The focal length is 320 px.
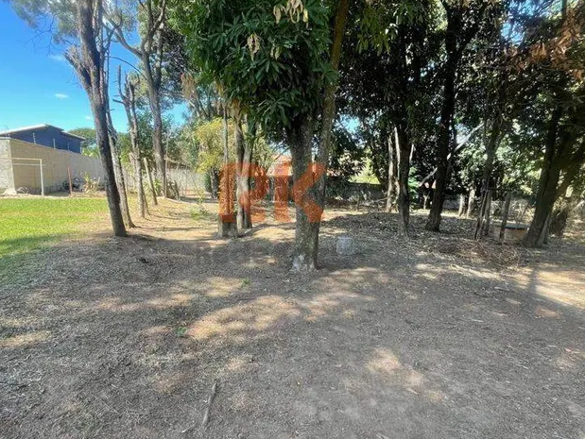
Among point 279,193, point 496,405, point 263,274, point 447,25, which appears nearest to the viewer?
point 496,405

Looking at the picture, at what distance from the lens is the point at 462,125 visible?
9244mm

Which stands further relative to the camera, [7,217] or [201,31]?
[7,217]

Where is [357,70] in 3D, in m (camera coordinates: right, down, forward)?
(1.46, -3.42, 7.42)

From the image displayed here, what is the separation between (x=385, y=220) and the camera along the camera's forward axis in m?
11.1

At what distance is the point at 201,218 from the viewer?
10033 mm

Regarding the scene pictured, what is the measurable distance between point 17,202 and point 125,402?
1190 centimetres

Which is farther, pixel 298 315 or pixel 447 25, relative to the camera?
pixel 447 25

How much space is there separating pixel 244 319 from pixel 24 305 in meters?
2.29

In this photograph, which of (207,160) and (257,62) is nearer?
(257,62)

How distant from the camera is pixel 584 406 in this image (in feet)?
7.73

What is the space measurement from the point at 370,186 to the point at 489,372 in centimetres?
1479

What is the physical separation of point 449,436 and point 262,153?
10903 mm

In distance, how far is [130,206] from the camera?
11.1 meters

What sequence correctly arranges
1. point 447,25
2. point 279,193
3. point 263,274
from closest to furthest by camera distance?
point 263,274, point 447,25, point 279,193

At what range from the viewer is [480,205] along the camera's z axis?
8.10 m

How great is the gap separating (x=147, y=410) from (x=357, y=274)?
365cm

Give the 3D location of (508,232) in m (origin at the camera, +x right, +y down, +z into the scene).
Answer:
(5.63, 0.35, 8.72)

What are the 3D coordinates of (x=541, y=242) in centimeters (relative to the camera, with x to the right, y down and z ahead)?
(600, 56, 811)

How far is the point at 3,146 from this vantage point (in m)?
12.1

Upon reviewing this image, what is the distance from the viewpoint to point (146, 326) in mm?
3020

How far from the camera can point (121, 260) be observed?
4.86 metres

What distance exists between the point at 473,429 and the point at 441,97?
7771mm
